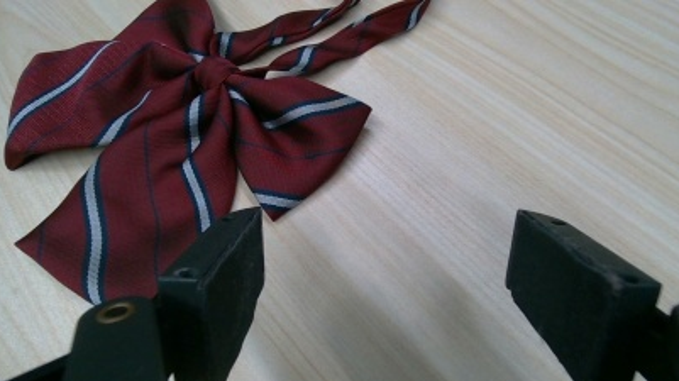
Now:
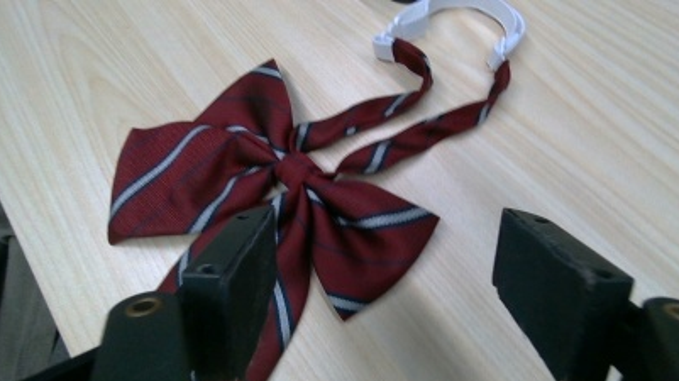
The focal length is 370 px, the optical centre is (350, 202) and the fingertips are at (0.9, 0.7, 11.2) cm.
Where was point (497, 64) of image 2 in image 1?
out of view
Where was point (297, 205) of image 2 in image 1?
[218, 105]
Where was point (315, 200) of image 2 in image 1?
[238, 99]
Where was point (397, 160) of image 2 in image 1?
[328, 64]
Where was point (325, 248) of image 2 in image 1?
[251, 145]
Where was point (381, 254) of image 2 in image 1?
[312, 148]
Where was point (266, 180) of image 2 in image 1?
[185, 85]
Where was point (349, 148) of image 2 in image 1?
[275, 55]
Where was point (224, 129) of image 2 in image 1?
[141, 45]
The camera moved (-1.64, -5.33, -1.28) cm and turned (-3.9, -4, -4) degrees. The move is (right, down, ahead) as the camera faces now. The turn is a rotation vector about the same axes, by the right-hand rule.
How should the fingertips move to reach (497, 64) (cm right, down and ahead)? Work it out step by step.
Same point in image 1: out of view, so can't triangulate
Estimated depth: about 18.6 cm
Right of the camera = (x - centre x) * depth / focal length = (497 - 350) * 18.6 / 370 = 7.4 cm
Down from the camera = (y - centre y) * depth / focal length = (64 - 202) * 18.6 / 370 = -6.9 cm
From the fingertips = (right, down, depth) - fingertips = (7.4, -6.9, 18.6) - (0.9, 0.7, 11.2) = (6.5, -7.6, 7.4) cm
If I closed now, would that point be between the fingertips? no
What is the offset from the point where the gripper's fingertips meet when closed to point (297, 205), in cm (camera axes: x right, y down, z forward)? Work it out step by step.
Same point in image 1: (218, 105)
Lens distortion: small
Without the rotation = (218, 105) rotated by (3.9, 4, 4) degrees = (252, 72)
Disparity in y = 72 - 205 = -133 px
Pixels from centre = 72 - 202 = -130 px
Depth = (focal length * move down - pixels from centre * move ahead) / disparity = (370 * (-5.33) - (-130) * (-1.28)) / (-133) = (-1972.1 - 166.4) / (-133) = -2138.5 / (-133) = 16.1 cm
Right of the camera = (x - centre x) * depth / focal length = (297 - 350) * 16.1 / 370 = -2.3 cm
Down from the camera = (y - centre y) * depth / focal length = (205 - 202) * 16.1 / 370 = 0.1 cm
From the fingertips = (right, down, depth) - fingertips = (-2.3, 0.1, 16.1) - (0.9, 0.7, 11.2) = (-3.2, -0.6, 4.9) cm
If I closed now, would that point be between the fingertips? no
